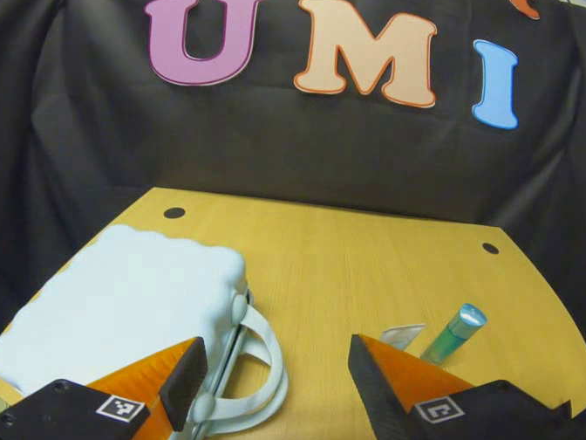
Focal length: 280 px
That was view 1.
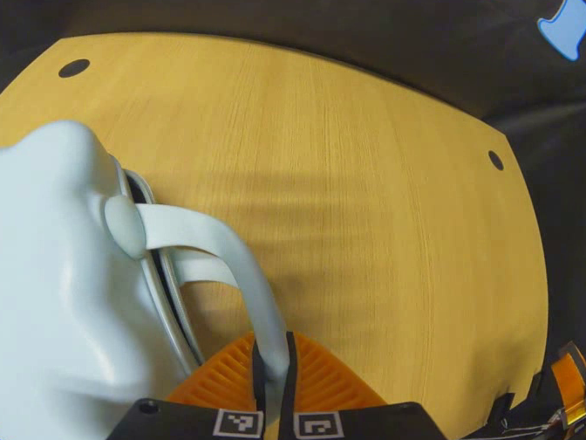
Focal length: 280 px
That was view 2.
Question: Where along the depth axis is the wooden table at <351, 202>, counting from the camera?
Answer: about 326 mm

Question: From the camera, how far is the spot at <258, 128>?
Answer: about 328 mm

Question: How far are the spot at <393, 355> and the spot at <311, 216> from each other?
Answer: about 204 mm

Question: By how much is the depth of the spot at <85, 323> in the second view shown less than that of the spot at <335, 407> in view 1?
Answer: 172 mm

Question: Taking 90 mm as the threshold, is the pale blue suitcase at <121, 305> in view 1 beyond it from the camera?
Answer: yes

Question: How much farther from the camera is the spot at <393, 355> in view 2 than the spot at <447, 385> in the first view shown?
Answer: 188 mm

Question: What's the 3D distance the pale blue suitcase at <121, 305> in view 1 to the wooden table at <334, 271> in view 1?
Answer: about 384 mm

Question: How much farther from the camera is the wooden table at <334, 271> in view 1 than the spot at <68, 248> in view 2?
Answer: 410 mm

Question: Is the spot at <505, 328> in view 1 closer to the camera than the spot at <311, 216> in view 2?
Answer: no

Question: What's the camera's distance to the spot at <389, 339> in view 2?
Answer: about 275 mm

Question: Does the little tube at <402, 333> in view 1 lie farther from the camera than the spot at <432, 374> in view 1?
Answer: yes

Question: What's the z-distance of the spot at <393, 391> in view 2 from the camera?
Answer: about 250 mm

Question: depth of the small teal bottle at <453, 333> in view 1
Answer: about 249 mm

